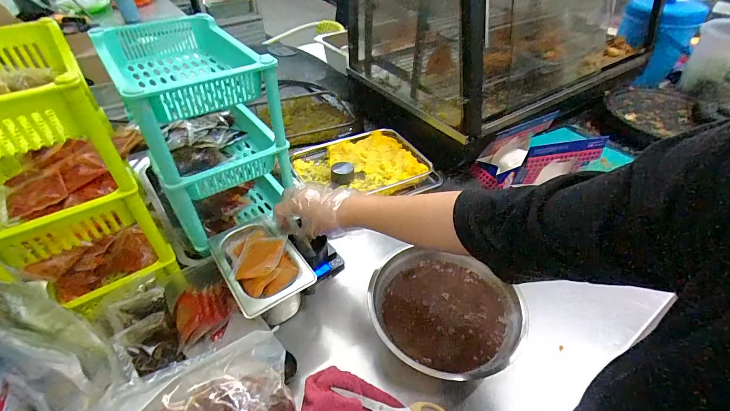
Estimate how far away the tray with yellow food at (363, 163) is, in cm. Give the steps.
Edge pixels: (291, 162), (430, 162)
Physical size: about 33.7 cm
Size in the image = 430 - 291 = 139 px
Focal length: about 350 px
Depth = focal length * physical size / size in the image = 350 * 33.7 / 139 = 84.9 cm
